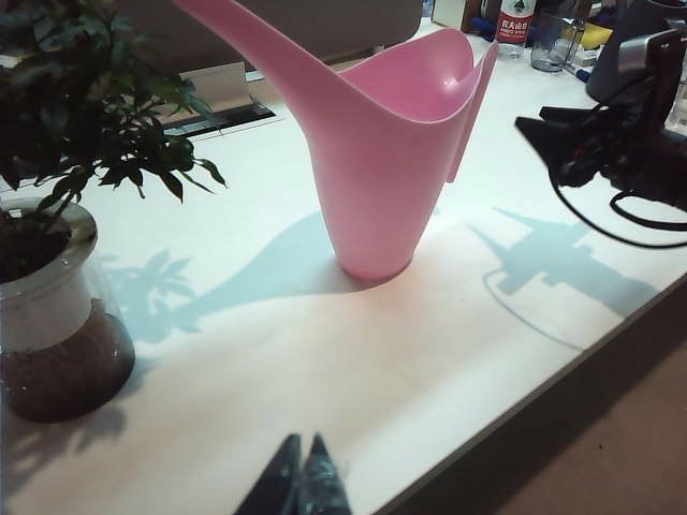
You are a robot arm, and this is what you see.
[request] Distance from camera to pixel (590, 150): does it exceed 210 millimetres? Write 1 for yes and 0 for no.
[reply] 1
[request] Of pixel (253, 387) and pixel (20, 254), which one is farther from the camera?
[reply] Pixel (253, 387) sits farther back.
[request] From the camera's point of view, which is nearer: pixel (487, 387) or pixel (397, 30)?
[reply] Going with pixel (487, 387).
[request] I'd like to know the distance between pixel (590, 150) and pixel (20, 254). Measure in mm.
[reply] Somewhere around 444 millimetres.
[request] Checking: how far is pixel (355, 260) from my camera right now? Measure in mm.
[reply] Maybe 475 millimetres.
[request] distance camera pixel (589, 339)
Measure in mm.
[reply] It's roughly 455 millimetres from the lens.
